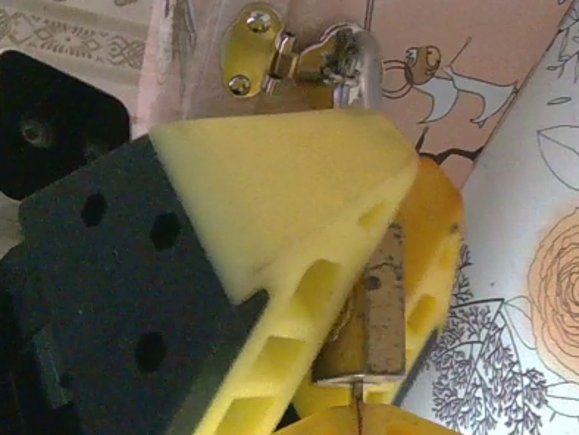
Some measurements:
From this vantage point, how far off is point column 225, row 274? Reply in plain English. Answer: The distance between the lens and point column 225, row 274 is 7.5 cm.
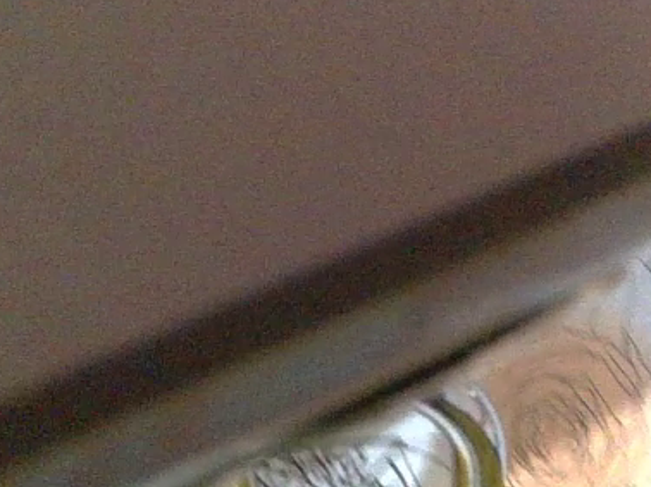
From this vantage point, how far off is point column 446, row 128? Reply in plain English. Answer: The distance between the lens and point column 446, row 128 is 11.6 cm.
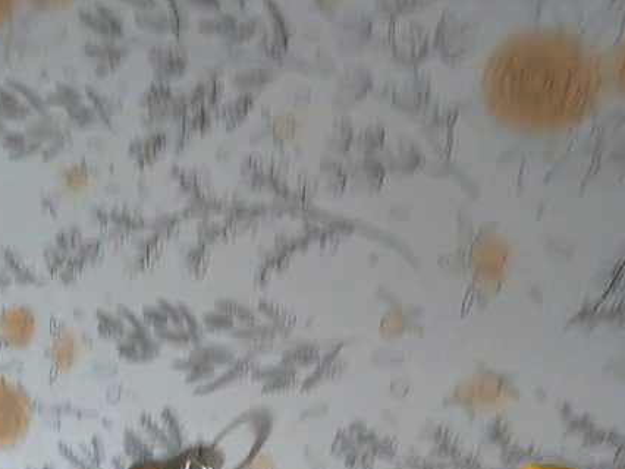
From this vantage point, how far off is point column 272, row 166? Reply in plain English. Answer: The distance between the lens and point column 272, row 166 is 22.9 cm.
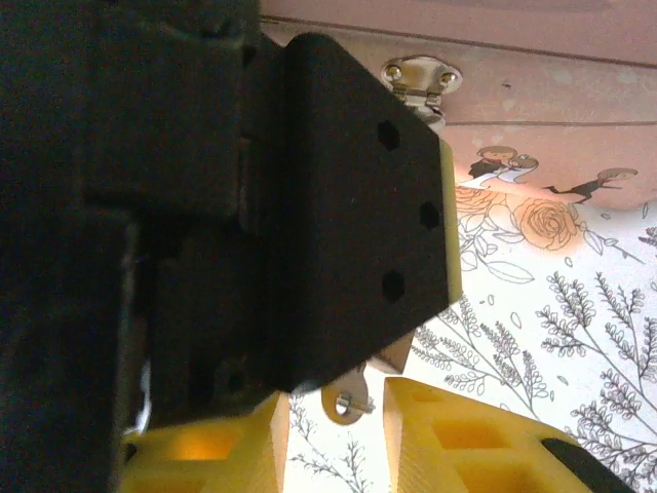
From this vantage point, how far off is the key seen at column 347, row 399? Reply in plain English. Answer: The distance between the lens and the key seen at column 347, row 399 is 9.6 cm.
